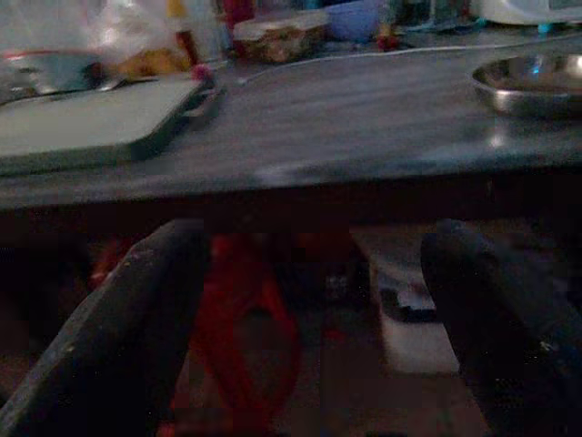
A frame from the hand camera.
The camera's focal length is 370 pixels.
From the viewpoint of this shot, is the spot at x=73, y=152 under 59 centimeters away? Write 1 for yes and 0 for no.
1

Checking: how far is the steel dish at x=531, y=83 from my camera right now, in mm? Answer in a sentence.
Relative to the camera, the steel dish at x=531, y=83 sits at a depth of 362 millimeters.

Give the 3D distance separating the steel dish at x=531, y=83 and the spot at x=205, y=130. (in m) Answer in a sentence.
Between the steel dish at x=531, y=83 and the spot at x=205, y=130, the distance is 0.342 meters.

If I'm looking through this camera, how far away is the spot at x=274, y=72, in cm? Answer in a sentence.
The z-distance from the camera to the spot at x=274, y=72 is 60.8 centimeters.

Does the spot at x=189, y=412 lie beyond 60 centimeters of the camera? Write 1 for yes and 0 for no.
1

